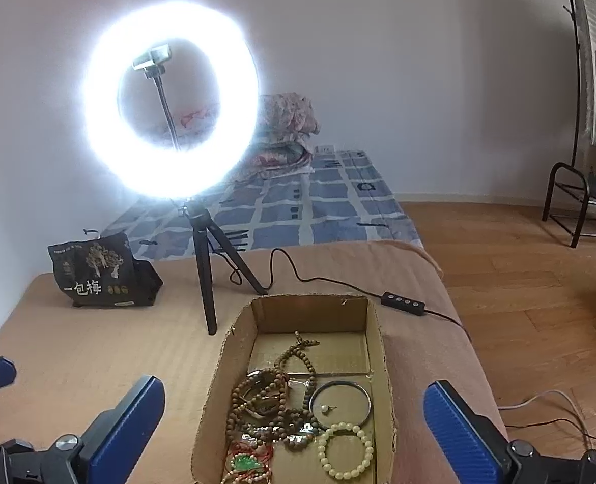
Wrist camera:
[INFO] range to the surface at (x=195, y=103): 1.46m
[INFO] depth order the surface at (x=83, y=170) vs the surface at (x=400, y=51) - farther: the surface at (x=400, y=51)
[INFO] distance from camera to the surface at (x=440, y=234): 1.37m
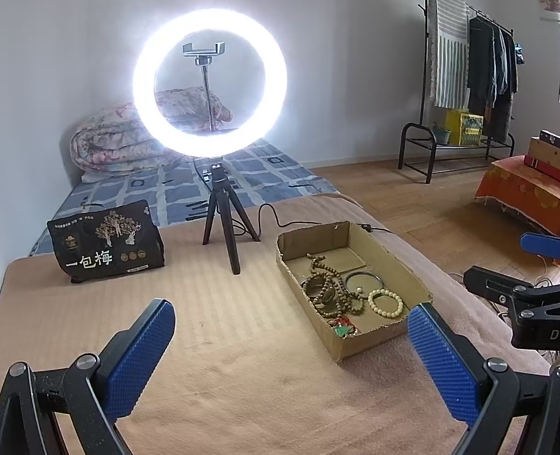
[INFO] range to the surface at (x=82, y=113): 1.16m
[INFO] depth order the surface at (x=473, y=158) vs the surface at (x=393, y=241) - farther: the surface at (x=473, y=158)
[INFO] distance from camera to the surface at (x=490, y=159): 2.39m
